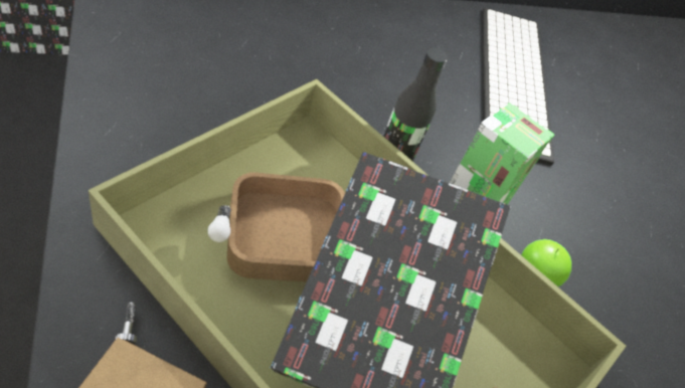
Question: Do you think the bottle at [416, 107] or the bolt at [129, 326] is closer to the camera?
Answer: The bolt.

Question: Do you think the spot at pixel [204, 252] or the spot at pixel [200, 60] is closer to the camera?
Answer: The spot at pixel [204, 252].

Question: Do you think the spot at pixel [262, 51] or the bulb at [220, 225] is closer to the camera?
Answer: The bulb at [220, 225].

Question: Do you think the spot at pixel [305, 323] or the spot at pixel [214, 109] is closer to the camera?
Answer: The spot at pixel [305, 323].

